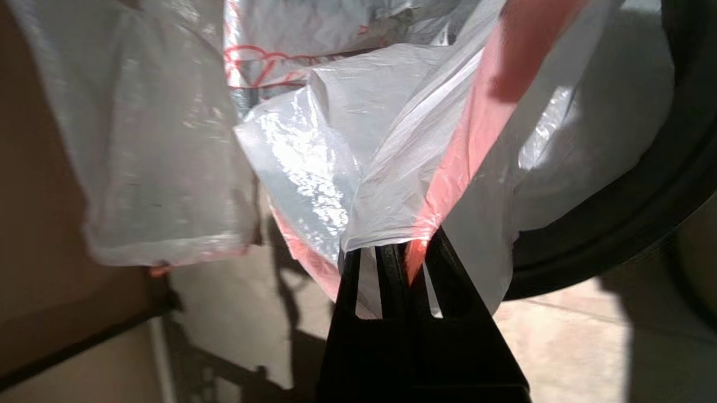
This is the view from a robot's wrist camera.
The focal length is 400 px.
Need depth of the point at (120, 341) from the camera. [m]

0.747 m

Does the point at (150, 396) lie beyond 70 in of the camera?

no

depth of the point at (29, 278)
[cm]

59.9 cm

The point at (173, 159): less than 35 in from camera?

yes

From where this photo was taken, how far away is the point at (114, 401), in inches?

29.4 in

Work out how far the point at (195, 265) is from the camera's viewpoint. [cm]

73.8 cm

